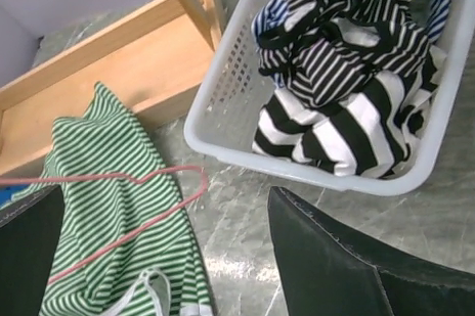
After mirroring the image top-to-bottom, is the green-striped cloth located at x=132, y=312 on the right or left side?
Left.
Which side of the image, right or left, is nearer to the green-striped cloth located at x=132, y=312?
Left.
